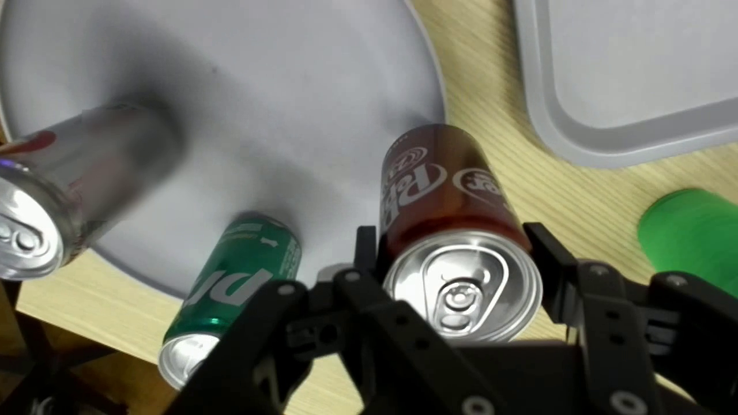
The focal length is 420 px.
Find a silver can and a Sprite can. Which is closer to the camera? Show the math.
Silver can: pixel (98, 167), depth ≈ 19.8 cm
Sprite can: pixel (248, 259), depth ≈ 24.3 cm
Comparison: 19.8 < 24.3
Closer to the camera: silver can
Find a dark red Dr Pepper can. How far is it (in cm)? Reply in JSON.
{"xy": [439, 178], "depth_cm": 16.1}
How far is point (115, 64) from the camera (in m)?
0.243
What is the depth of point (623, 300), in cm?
10.8
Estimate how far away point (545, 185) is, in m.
0.274
